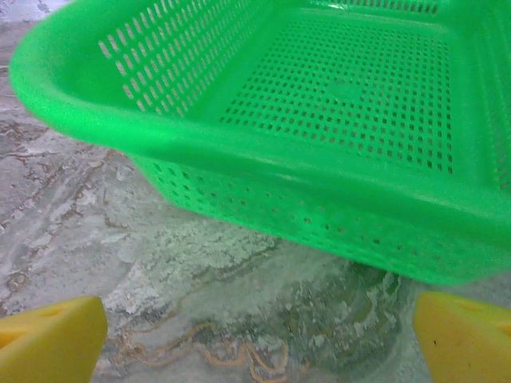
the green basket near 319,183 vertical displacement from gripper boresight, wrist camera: 4 centimetres up
